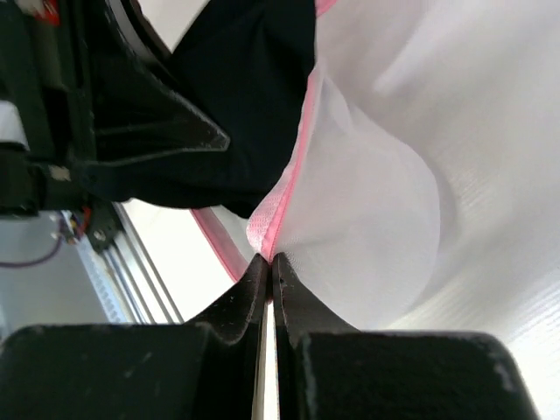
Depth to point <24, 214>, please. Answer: 16.3 inches
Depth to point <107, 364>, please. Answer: 1.3 inches
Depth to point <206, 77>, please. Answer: 7.1 inches
